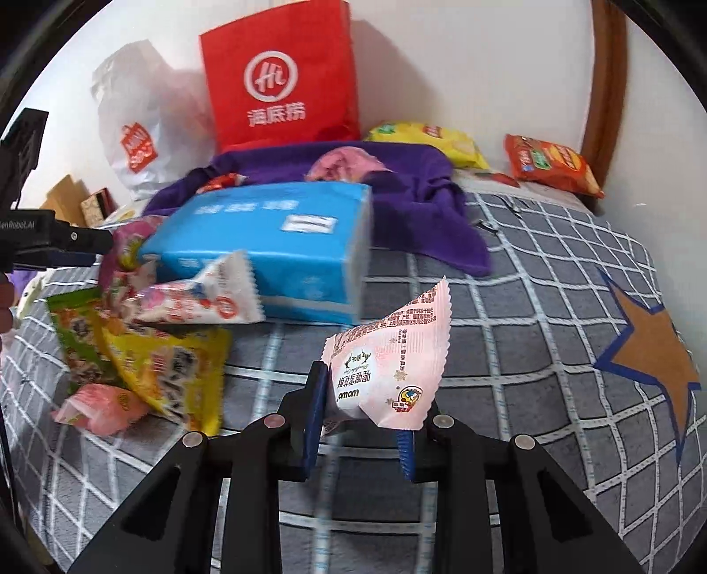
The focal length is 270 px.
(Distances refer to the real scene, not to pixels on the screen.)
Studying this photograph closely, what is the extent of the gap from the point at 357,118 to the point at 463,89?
198 mm

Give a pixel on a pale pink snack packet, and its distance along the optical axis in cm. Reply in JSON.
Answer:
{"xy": [388, 370], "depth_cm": 8.1}

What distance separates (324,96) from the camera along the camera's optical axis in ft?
0.972

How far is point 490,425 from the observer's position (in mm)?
114

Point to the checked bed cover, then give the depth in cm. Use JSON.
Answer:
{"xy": [507, 330], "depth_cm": 15.1}

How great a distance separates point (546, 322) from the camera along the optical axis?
15.0cm

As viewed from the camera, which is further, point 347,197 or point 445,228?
point 445,228

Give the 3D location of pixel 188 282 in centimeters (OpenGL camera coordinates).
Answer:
(-9.2, 1.0, -12.6)

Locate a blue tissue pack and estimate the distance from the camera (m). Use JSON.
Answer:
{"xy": [274, 247], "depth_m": 0.128}

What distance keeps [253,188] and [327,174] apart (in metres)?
0.104

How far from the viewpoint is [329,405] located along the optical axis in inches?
3.78

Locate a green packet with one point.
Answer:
(75,335)

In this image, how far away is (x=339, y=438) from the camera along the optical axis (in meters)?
0.116

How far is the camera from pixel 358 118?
37.8 centimetres

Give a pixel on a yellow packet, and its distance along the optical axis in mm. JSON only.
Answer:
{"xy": [168, 370], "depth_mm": 109}

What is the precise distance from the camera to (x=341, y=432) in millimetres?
119

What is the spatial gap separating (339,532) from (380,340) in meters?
0.083

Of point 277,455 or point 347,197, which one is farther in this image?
point 347,197

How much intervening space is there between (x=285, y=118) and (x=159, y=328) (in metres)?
0.349

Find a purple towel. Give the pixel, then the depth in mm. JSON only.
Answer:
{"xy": [419, 207], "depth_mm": 189}

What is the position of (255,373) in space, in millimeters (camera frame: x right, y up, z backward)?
(-58, -41, -141)

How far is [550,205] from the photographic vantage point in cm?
26.0

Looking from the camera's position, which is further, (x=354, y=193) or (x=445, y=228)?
(x=445, y=228)
